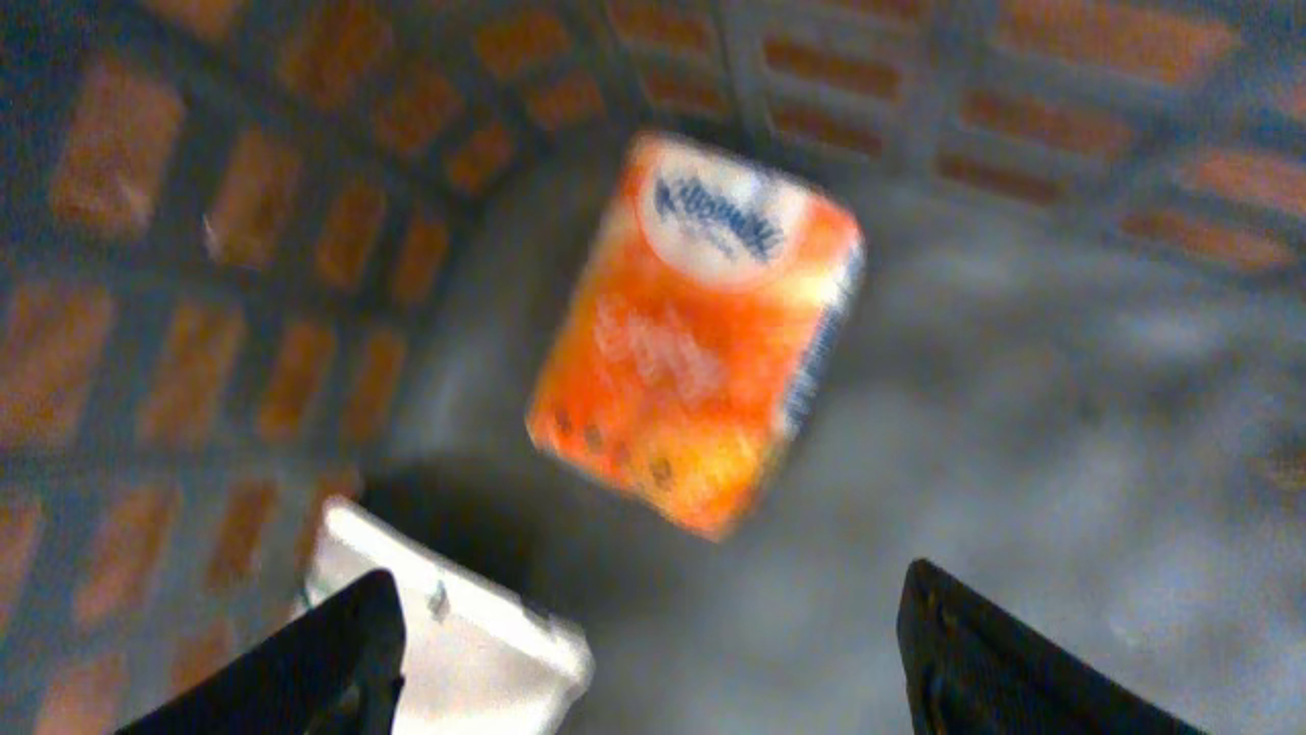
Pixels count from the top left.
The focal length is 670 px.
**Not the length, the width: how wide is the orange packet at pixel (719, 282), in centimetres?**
5 centimetres

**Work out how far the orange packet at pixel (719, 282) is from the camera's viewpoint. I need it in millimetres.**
137 millimetres

